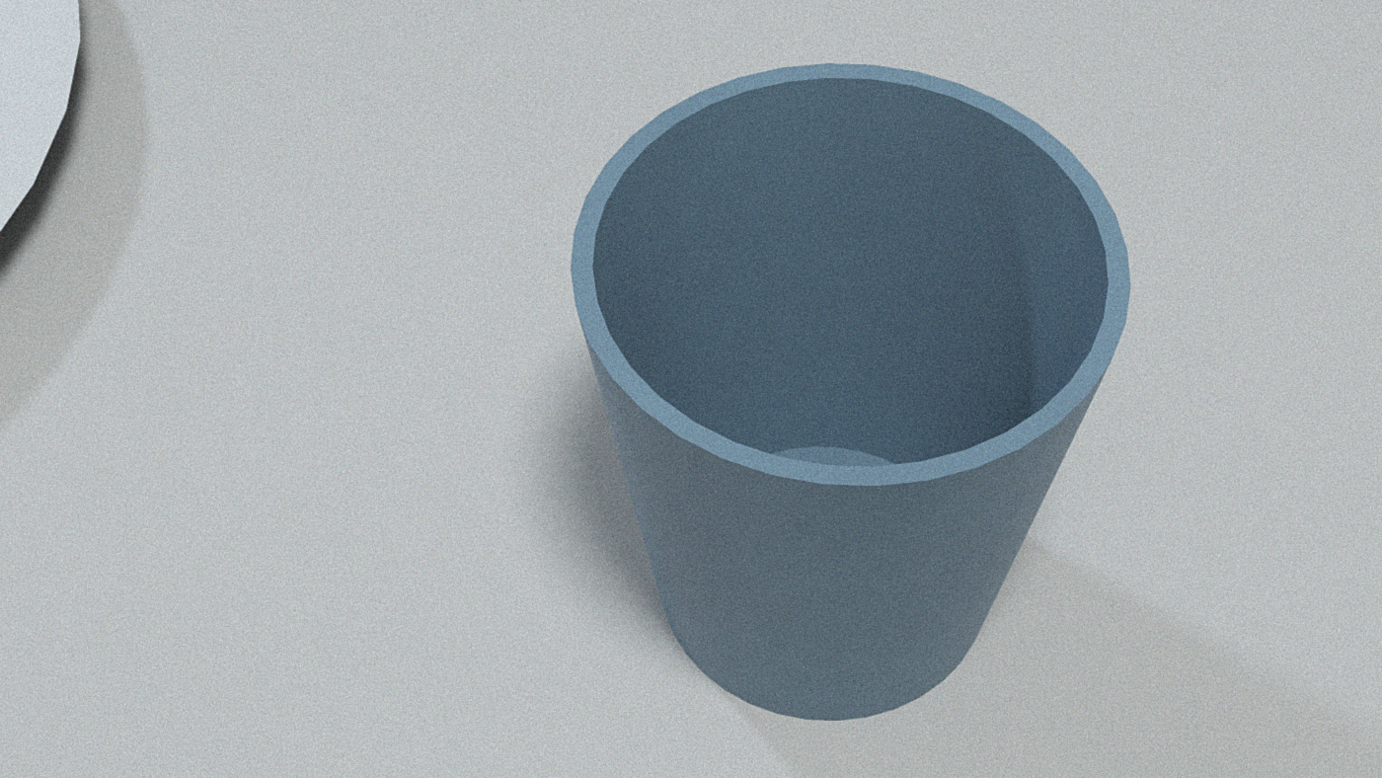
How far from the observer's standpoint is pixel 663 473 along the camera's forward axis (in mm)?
312

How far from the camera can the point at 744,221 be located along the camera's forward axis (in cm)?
35.1

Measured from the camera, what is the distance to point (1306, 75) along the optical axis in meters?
0.448

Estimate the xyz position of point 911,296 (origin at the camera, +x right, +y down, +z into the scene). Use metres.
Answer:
(0.034, -0.014, 0.362)

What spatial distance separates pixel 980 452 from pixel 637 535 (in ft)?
0.326

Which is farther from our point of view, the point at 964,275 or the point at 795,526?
the point at 964,275

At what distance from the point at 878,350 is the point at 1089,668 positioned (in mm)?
60

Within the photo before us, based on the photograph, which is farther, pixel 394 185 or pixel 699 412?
pixel 394 185

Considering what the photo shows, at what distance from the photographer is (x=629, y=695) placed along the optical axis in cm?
36.4

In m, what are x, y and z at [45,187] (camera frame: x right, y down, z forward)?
(-0.119, -0.037, 0.430)

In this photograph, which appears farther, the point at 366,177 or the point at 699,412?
the point at 366,177

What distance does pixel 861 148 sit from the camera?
34.6cm

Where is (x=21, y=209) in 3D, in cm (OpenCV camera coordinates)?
(-12.3, -3.3, 42.7)

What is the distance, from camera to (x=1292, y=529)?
0.383 m

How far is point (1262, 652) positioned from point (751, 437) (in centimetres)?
8.8

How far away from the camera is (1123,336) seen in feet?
1.340

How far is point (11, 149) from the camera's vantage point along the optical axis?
0.416m

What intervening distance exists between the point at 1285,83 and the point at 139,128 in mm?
218

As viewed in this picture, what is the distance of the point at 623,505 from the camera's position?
0.386 meters

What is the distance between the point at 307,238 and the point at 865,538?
0.156 meters

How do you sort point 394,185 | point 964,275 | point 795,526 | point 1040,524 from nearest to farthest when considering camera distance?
point 795,526 < point 964,275 < point 1040,524 < point 394,185

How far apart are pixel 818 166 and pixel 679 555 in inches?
2.47

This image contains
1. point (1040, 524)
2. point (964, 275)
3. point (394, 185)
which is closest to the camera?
point (964, 275)
